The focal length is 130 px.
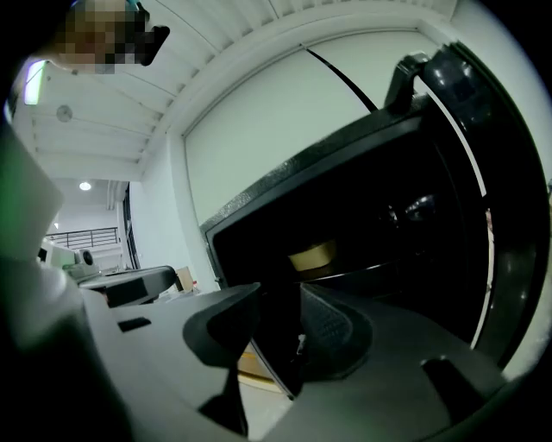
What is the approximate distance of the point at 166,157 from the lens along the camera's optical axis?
1.197 meters

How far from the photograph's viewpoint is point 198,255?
111.7 centimetres

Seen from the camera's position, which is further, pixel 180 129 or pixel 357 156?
pixel 180 129

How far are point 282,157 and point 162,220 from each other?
5.023 feet

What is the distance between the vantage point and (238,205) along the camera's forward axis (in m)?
0.177

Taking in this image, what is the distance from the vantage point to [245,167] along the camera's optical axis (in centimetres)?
99.9

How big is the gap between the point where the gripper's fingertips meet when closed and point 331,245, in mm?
230

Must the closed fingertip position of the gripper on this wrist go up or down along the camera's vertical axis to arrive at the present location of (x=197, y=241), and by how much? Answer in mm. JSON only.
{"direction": "down", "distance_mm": 158}

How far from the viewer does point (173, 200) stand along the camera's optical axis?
3.674 feet

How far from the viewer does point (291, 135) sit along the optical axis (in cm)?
85.2

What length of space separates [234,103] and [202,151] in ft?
2.005

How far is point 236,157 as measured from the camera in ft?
3.370

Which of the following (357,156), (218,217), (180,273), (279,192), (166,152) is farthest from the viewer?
(166,152)

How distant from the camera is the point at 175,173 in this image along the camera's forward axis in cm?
116.5

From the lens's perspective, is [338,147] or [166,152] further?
[166,152]

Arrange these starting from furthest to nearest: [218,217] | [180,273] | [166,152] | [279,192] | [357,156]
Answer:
[166,152] → [180,273] → [218,217] → [279,192] → [357,156]

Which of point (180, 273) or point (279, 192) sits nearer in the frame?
point (279, 192)

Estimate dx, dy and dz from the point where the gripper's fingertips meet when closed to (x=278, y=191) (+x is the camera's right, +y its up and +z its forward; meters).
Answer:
(0.007, 0.085, 0.036)

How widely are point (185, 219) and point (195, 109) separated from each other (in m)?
1.311

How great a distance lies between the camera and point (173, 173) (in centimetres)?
115.1

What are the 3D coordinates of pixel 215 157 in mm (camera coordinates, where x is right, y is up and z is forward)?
(-609, 604, 1124)

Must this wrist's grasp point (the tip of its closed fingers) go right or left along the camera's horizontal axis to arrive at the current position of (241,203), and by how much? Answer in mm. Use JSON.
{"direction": "left", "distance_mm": 44}

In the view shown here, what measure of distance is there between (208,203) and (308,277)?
1212 millimetres

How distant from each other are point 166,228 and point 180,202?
394 mm

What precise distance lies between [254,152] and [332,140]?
3.288 ft

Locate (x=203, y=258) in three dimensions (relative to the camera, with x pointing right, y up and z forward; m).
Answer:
(-0.727, -0.376, 1.138)

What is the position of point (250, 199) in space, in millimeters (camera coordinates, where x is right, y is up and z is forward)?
(-35, 26, 164)
